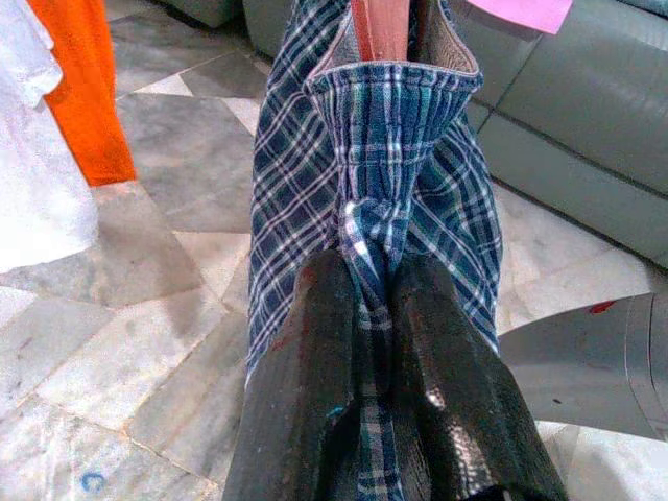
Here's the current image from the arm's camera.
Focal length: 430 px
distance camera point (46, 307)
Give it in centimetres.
Roughly 74.7 cm.
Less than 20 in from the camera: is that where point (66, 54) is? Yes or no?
No.
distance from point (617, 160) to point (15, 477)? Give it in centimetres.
Roughly 124.9 cm.
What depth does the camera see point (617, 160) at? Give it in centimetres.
Roughly 93.2 cm.
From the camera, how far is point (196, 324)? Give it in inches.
Roughly 31.0 in.
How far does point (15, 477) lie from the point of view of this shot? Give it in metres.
Roughly 0.602 m.
